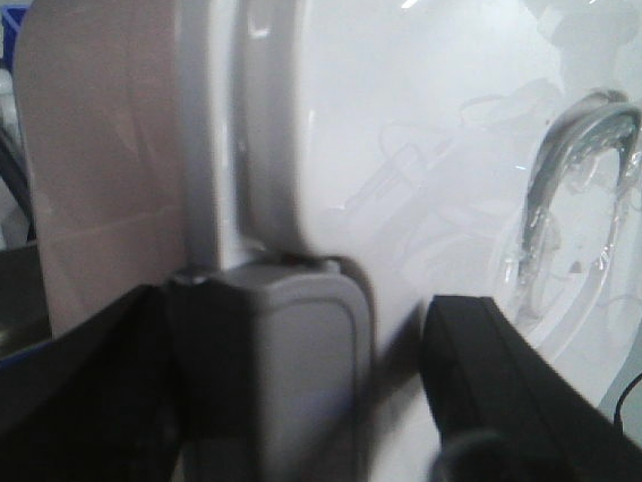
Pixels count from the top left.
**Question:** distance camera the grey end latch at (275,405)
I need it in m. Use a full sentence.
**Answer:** The z-distance from the camera to the grey end latch at (275,405) is 0.087 metres.

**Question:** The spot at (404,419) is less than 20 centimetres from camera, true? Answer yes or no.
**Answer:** yes

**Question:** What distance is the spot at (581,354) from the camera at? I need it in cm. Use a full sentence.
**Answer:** From where the picture was taken, the spot at (581,354) is about 24.3 centimetres away.

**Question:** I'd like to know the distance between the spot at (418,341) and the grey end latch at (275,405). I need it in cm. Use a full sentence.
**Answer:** The Euclidean distance from the spot at (418,341) to the grey end latch at (275,405) measures 4.3 centimetres.

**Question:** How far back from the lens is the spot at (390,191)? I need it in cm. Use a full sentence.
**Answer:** The range from the camera to the spot at (390,191) is 10.4 centimetres.

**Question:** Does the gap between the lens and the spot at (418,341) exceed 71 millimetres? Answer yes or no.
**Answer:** yes

